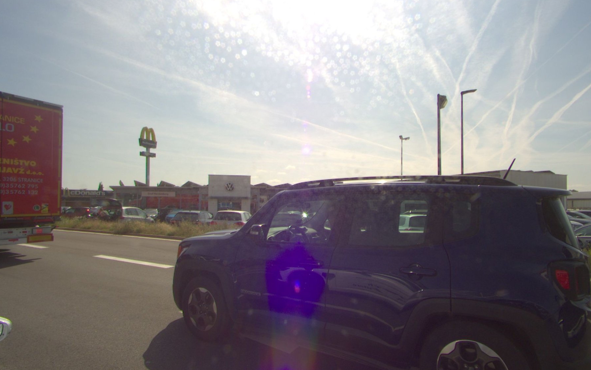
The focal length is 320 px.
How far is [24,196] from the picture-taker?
26.9 ft

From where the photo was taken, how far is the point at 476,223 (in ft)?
7.64

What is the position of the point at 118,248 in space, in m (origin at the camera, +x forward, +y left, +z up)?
(10.15, 5.52, -1.92)

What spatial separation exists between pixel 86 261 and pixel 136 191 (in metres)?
31.2

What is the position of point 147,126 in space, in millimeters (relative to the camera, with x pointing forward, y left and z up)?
(52519, 23729, 8914)

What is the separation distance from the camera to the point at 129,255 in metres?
8.87

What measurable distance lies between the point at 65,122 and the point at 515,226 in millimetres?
10395

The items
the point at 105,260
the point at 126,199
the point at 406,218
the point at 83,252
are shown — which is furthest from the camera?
the point at 126,199

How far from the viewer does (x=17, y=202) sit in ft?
26.5

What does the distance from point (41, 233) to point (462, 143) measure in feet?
62.6

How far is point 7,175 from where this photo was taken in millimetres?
7934

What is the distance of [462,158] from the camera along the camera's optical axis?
59.5ft

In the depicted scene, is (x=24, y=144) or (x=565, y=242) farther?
(x=24, y=144)

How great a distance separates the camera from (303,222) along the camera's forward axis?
4.50 m

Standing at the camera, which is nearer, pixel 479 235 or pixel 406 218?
pixel 479 235

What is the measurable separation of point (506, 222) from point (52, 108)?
1049cm

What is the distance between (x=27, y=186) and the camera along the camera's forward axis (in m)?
8.27

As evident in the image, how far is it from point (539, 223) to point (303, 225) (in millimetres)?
2911

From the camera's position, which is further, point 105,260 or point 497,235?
point 105,260

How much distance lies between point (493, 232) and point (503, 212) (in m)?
0.15

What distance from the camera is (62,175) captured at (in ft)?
29.2

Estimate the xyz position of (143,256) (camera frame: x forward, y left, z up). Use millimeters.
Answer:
(8742, 4086, -1862)

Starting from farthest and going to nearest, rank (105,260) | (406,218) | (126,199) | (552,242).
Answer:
(126,199) > (105,260) > (406,218) > (552,242)
